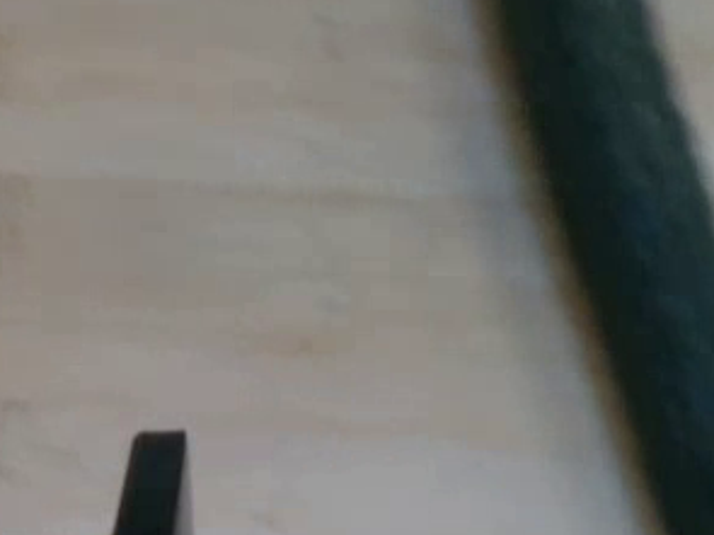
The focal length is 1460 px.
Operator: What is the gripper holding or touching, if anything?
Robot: Nothing that can be seen
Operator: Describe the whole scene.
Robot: The view is a blurry close-up of a pale surface with a faint wood grain running across it. A long, dark green, slightly curved object that looks like a cucumber runs down the right side and out of the frame. A small black piece, probably a gripper finger, pokes in at the bottom left.
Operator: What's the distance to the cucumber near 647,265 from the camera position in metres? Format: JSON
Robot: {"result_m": 0.371}
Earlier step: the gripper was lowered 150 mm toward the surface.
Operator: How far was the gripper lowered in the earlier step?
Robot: 150 mm
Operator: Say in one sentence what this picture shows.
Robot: A blurry close-up shows a long dark green object, possibly a cucumber, lying on a pale wood-grain surface, with a dark fingertip at the bottom left edge.
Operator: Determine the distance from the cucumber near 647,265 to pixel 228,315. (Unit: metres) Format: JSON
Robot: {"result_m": 0.114}
